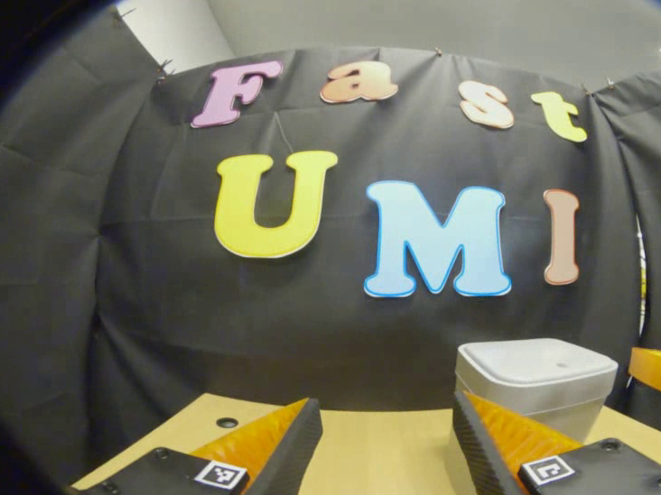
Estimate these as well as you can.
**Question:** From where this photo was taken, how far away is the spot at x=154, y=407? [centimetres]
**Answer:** It's 73.1 centimetres away.

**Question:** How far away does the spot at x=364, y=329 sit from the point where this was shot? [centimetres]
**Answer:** I'd estimate 69.9 centimetres.

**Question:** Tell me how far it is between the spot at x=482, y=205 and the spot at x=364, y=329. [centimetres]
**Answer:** I get 50.6 centimetres.

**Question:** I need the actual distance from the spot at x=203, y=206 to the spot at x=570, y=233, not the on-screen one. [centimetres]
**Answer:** ~116.1 centimetres

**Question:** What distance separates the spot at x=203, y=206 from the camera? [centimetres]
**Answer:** Somewhere near 80.5 centimetres.

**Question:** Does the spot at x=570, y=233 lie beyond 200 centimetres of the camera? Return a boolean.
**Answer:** false

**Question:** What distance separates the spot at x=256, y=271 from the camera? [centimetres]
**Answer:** I'd estimate 75.1 centimetres.

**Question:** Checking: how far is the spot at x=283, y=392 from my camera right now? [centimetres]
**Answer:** Close to 69.9 centimetres.

